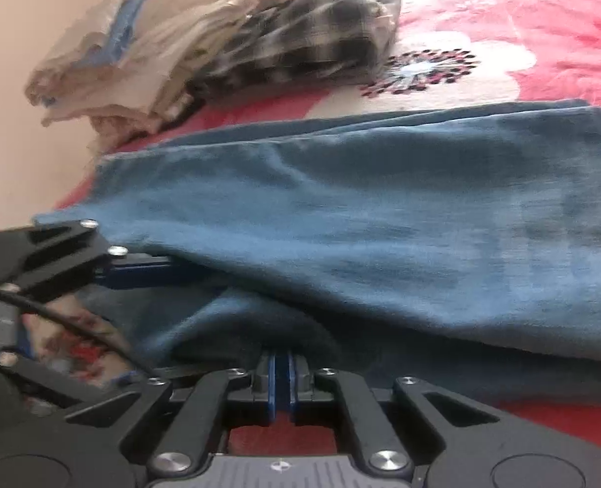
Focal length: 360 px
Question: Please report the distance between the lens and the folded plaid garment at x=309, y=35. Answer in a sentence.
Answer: I'd say 34.3 cm.

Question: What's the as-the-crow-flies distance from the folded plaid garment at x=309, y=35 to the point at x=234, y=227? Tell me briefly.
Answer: roughly 23.9 cm

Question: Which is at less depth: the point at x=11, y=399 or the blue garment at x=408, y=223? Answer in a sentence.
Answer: The closer one is the point at x=11, y=399.

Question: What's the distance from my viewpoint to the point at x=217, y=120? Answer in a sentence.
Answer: Its depth is about 42.8 cm.

